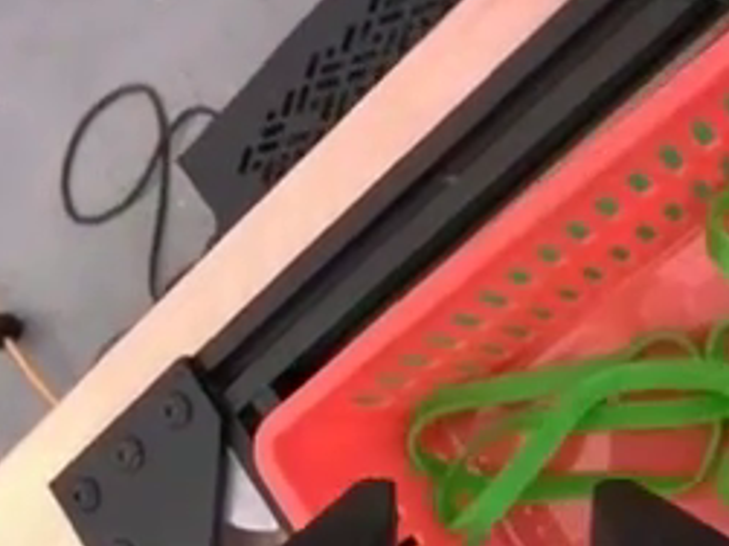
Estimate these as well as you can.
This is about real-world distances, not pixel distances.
(1) Q: distance between the point at (x=164, y=257) and the point at (x=123, y=500)?
Solution: approx 105.3 cm
(2) Estimate the camera's range to the point at (x=419, y=257).
Solution: Somewhere near 22.1 cm.
(3) Depth reading at the point at (x=164, y=257)?
Solution: The depth is 127.8 cm.
(4) How far is the point at (x=271, y=85) from me, looking through this camera?
Solution: Estimated at 59.9 cm.
